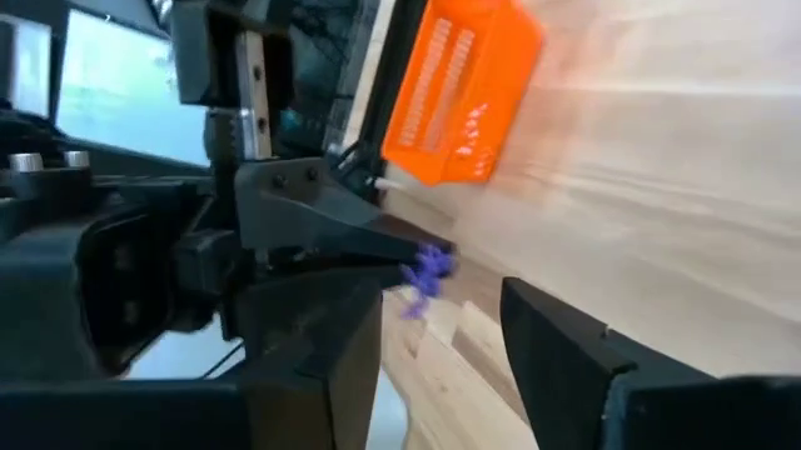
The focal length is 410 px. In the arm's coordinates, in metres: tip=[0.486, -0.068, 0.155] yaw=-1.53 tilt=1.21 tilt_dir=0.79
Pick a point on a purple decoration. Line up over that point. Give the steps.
Purple decoration: at (434, 266)
Where the gripper would land: (737, 332)
Error right in the picture ≈ -0.026 m
Error up in the picture ≈ 0.016 m
Picture right, in the arm's axes = (cos(yaw), sin(yaw)) = (cos(-1.53), sin(-1.53)) = (0.041, -0.999)
Picture up, in the arm's axes = (-sin(yaw), cos(yaw)) = (0.999, 0.041)
Move = error right * picture right + error up * picture up = -0.026 * (0.041, -0.999) + 0.016 * (0.999, 0.041) = (0.015, 0.027) m
Target = tip + move = (0.486, -0.068) + (0.015, 0.027) = (0.501, -0.041) m
Distance to move = sqrt(0.015^2 + 0.027^2) = 0.031 m
Lined up before moving (within 0.02 m)? 0.031 >= 0.02, so no
